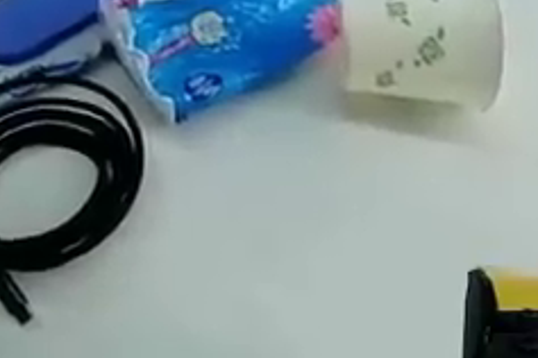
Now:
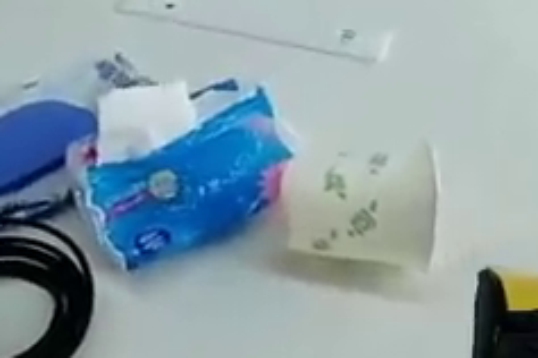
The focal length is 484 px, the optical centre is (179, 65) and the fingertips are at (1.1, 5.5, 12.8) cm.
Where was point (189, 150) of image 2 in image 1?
out of view
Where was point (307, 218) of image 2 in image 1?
[369, 50]
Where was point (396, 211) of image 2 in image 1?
[463, 39]
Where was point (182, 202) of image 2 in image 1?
[228, 47]
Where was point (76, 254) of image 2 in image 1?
[118, 109]
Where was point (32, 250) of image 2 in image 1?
[67, 112]
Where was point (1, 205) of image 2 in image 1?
[25, 69]
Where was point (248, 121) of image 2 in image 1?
out of view
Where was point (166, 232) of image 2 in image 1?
[216, 76]
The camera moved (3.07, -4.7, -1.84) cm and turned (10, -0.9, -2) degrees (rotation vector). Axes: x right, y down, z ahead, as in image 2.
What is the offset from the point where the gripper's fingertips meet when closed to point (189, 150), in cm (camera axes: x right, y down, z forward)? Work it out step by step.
Same point in image 1: out of view, so can't triangulate
Depth ≈ 29.3 cm
Right of the camera = (x - centre x) · depth / focal length = (189 - 179) · 29.3 / 484 = 0.6 cm
Down from the camera = (y - centre y) · depth / focal length = (150 - 65) · 29.3 / 484 = 5.1 cm
Offset = (right, down, depth) - fingertips = (0.6, 5.1, 29.3) - (1.1, 5.5, 12.8) = (-0.5, -0.4, 16.5) cm
Would the fingertips close on that exact spot? no
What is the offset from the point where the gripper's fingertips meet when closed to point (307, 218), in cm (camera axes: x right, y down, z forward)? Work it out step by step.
Same point in image 1: (369, 50)
Lens distortion: too large to triangulate
Depth ≈ 24.3 cm
Right of the camera ≈ 6.8 cm
Down from the camera ≈ 8.2 cm
Offset = (right, down, depth) - fingertips = (6.8, 8.2, 24.3) - (1.1, 5.5, 12.8) = (5.7, 2.7, 11.5) cm
Would the fingertips close on that exact spot? no
